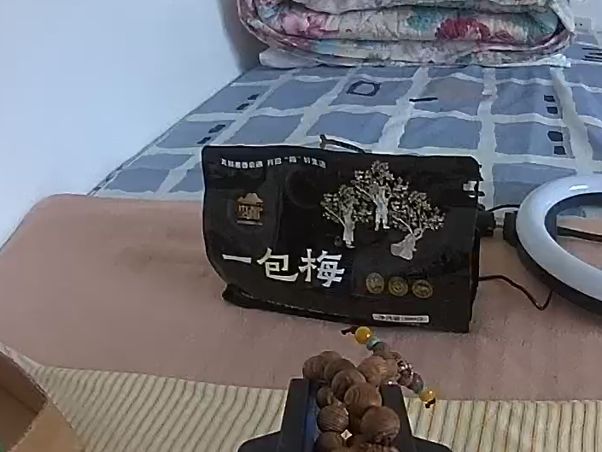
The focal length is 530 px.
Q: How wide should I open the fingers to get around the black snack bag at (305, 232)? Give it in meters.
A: 0.14 meters.
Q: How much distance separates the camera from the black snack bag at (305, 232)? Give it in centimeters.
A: 43 centimeters.
